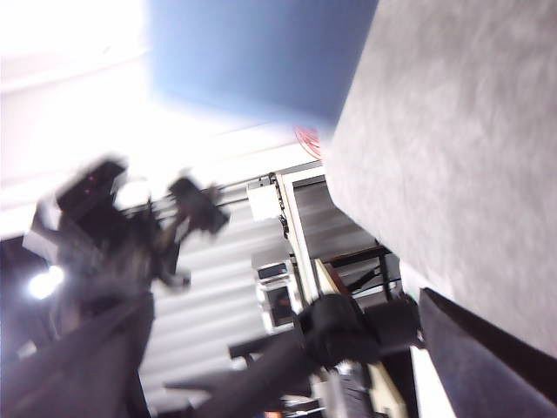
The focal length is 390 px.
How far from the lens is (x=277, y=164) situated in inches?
83.85

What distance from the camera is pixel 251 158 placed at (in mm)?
2100

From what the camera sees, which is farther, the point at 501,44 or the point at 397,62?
the point at 397,62

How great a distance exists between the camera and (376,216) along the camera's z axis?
21.61 inches

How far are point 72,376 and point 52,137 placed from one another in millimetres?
2211

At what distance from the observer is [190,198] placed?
0.33 meters

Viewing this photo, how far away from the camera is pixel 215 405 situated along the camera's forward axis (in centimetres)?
47.0

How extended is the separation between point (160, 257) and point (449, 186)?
0.798ft

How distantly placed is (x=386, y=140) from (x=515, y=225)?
20.7cm

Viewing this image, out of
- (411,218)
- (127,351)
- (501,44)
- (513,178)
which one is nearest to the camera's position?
(127,351)

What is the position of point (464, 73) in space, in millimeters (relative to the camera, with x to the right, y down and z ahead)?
(118, -89, 262)

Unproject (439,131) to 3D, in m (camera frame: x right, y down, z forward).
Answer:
(0.122, -0.061, 0.316)

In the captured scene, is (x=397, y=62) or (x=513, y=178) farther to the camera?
(x=397, y=62)

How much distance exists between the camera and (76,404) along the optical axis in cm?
7.7

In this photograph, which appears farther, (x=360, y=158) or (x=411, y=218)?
(x=360, y=158)

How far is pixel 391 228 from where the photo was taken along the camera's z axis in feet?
1.63

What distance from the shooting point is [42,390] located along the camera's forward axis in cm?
7.2

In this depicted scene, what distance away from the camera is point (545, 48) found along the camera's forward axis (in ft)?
0.62

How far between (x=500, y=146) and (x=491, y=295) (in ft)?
0.40

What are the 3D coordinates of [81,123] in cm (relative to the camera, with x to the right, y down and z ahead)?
(-101.0, -41.8, 195.4)

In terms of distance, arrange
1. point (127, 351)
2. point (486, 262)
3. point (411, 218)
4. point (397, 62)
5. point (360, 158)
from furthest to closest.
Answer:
point (360, 158) → point (411, 218) → point (397, 62) → point (486, 262) → point (127, 351)

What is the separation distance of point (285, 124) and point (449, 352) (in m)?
0.11

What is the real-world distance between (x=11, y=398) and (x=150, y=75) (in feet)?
0.41
